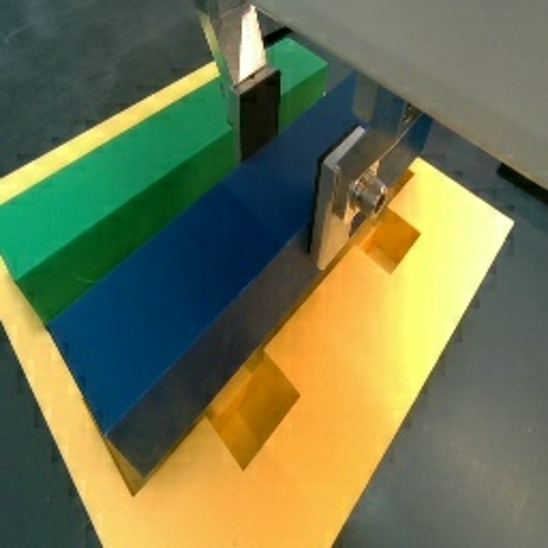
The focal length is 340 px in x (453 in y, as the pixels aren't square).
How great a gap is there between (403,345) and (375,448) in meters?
0.040

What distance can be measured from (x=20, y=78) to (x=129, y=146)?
0.178 m

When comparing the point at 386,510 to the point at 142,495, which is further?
the point at 386,510

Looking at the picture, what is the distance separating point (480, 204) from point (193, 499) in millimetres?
198

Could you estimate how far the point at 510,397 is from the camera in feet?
0.658

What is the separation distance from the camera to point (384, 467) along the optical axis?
0.179m

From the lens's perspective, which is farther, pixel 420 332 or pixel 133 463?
pixel 420 332

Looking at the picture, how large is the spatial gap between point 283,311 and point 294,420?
0.110 feet

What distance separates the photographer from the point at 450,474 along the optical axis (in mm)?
179

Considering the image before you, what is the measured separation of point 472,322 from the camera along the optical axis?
22.5cm

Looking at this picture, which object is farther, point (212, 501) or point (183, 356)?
point (212, 501)

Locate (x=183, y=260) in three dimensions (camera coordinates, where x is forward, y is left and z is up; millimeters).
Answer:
(115, 29, 4)

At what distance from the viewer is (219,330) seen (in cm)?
10.8

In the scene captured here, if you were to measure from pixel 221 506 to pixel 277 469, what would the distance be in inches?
0.88

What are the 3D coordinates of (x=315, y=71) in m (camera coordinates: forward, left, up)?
(0.218, -0.031, 0.100)

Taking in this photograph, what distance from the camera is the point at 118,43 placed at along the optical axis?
0.311m

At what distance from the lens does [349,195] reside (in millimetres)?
110

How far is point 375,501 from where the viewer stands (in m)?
0.171

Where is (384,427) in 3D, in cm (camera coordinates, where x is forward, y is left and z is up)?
(13.4, -4.7, -4.5)

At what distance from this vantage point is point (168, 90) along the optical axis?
9.85 inches

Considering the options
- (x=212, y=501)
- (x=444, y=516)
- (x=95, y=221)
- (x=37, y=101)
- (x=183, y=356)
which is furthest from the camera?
(x=37, y=101)

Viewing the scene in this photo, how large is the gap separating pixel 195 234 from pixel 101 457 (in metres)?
0.074

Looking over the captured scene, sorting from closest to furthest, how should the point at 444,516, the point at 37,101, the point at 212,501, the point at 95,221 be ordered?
1. the point at 212,501
2. the point at 95,221
3. the point at 444,516
4. the point at 37,101
